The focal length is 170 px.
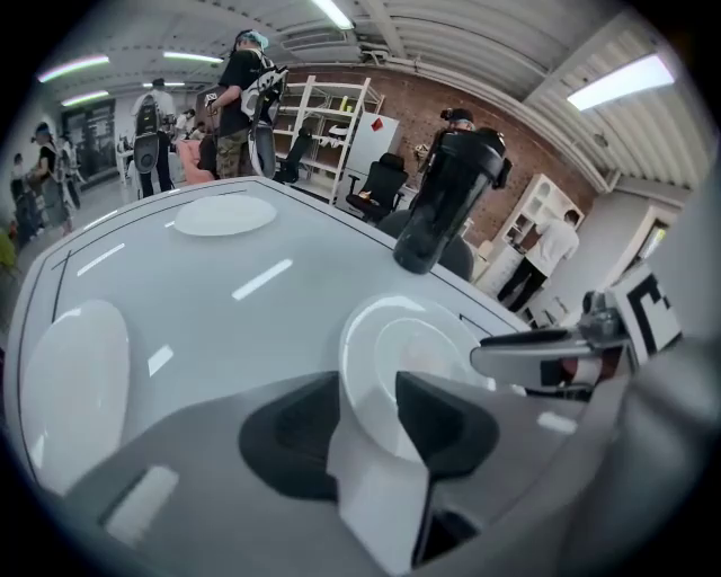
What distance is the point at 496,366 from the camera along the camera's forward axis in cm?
11.0

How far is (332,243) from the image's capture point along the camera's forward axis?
22.9cm

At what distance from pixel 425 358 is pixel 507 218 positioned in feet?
10.35

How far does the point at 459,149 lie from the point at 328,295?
0.668ft

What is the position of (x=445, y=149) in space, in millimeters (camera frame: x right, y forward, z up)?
(87, 145, 152)

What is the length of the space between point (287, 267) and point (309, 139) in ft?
8.81

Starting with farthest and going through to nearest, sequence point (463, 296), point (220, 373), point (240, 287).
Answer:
point (463, 296), point (240, 287), point (220, 373)

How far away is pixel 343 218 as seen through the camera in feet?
1.02

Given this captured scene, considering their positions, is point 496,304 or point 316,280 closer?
point 316,280

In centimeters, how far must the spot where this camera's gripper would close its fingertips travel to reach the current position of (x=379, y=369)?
0.8

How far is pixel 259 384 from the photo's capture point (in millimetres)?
87

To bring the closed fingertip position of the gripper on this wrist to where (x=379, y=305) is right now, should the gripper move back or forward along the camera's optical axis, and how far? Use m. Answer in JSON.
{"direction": "forward", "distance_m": 0.030}

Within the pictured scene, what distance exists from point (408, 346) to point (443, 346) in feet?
0.12

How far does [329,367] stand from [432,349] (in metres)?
0.09

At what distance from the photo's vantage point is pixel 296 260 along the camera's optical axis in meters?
0.18

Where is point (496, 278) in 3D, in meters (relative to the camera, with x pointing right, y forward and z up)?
(1.862, 2.084, 0.129)

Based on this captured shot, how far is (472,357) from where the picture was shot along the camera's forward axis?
0.13 metres

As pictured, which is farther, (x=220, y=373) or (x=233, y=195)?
(x=233, y=195)

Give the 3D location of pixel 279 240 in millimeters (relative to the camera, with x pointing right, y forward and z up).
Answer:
(-109, 198, 60)

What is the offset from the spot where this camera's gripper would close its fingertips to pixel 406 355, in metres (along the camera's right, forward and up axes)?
(0.024, 0.019, -0.001)

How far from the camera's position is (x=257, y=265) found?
0.16m

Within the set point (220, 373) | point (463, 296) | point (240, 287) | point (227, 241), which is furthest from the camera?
point (463, 296)

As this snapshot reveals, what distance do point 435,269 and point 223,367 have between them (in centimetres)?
29.2

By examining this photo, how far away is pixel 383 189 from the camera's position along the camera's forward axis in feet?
6.56

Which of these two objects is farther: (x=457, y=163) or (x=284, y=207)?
(x=284, y=207)

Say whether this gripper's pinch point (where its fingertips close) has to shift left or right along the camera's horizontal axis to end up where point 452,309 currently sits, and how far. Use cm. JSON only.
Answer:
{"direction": "right", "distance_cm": 10.4}

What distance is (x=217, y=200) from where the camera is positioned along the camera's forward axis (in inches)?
8.53
